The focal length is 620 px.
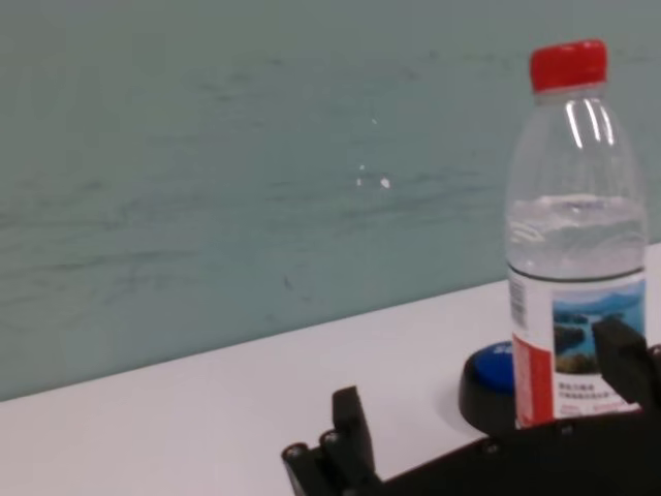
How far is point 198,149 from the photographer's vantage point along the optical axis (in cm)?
51.7

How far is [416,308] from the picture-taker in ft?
1.971

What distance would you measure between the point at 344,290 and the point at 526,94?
26.0cm

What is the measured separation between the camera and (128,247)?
51.8 centimetres

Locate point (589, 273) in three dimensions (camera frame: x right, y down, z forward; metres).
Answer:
(0.109, 0.006, 0.272)

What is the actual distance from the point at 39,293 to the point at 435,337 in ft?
1.076

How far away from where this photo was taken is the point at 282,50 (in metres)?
0.519

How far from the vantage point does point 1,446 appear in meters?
0.444

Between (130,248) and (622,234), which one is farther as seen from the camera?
(130,248)

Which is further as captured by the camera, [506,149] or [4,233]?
[506,149]

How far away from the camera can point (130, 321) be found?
0.534 metres

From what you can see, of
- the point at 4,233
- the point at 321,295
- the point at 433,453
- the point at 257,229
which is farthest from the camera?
the point at 321,295

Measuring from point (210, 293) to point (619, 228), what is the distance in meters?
0.368

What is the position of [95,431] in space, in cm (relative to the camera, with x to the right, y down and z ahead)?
(-17.5, 12.4, 45.0)

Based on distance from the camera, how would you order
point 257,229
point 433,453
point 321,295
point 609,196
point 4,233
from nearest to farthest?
point 609,196 → point 433,453 → point 4,233 → point 257,229 → point 321,295

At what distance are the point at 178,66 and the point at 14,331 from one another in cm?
25.0

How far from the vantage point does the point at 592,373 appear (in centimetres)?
28.5

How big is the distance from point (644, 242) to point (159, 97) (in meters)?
0.374

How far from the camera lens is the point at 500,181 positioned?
621mm

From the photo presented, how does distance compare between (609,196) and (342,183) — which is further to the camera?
(342,183)

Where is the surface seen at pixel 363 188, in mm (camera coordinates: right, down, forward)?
(23, -66, 574)

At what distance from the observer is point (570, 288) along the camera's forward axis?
27.6cm

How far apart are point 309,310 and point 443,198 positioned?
0.557 ft
